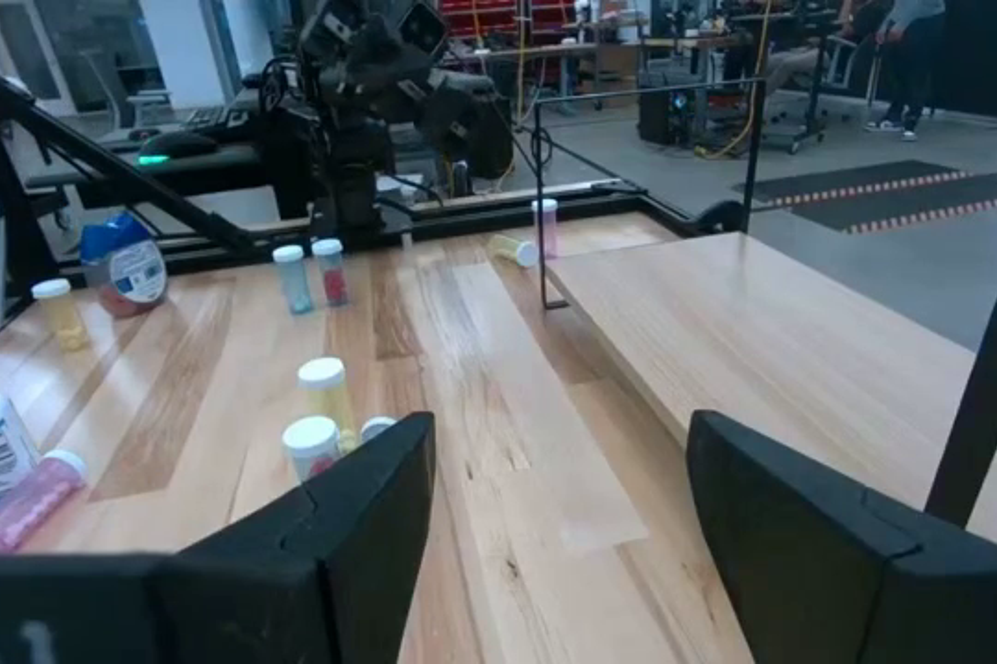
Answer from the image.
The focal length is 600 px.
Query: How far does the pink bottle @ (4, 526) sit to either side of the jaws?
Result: Left 29.2cm
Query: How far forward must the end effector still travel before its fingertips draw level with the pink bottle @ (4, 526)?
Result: 17.2cm
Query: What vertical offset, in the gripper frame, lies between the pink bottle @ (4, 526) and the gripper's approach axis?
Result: Down 15.9cm
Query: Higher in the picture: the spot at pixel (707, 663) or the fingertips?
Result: The fingertips
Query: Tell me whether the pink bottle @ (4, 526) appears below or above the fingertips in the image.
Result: Below
